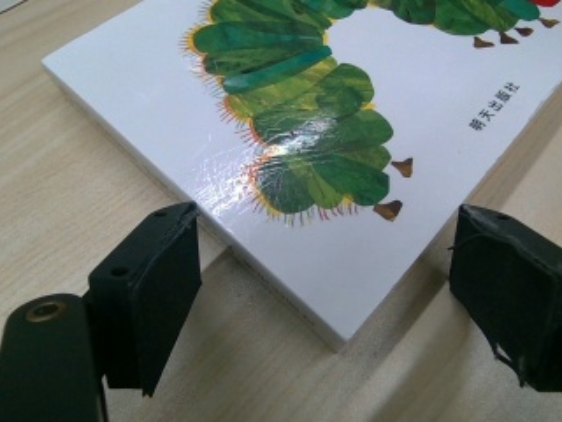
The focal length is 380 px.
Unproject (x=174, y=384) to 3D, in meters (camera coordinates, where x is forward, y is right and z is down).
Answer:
(0.095, -0.026, 0.043)

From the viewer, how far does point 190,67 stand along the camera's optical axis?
0.115m

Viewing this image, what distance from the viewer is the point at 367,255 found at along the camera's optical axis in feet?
0.279

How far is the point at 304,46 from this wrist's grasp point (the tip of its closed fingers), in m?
0.061

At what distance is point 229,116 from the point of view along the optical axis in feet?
0.340

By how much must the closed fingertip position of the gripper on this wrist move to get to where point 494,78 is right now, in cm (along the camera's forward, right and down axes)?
(0.0, 5.1, -4.8)

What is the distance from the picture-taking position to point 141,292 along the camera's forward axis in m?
0.064

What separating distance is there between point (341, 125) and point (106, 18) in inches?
4.81

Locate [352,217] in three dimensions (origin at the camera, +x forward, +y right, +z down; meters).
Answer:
(0.090, 0.017, 0.001)

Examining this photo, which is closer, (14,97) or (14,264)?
(14,264)

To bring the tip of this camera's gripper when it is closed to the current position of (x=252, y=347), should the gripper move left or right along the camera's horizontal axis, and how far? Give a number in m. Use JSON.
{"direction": "left", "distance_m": 0.021}

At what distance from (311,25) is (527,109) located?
72 millimetres

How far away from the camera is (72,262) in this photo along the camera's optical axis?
111 mm

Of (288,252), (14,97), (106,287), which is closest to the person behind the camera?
(106,287)

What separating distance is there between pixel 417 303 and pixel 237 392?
2.04 inches

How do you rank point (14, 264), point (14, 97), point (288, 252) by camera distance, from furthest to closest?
point (14, 97) → point (14, 264) → point (288, 252)

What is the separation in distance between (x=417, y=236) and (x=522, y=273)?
0.94 inches

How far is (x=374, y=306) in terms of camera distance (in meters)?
0.080

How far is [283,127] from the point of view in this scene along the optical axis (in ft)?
0.334

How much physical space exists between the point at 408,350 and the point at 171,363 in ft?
0.198

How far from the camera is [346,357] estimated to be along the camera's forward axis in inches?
3.77

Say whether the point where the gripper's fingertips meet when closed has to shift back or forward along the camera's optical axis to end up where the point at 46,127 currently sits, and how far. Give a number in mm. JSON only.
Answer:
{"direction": "forward", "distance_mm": 22}

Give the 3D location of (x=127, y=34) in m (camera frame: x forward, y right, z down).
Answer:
(0.123, -0.049, -0.057)

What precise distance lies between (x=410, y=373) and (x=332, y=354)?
2.0cm

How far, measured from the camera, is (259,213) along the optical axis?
90mm

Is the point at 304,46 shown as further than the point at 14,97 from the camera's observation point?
No

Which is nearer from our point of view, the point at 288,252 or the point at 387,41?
the point at 288,252
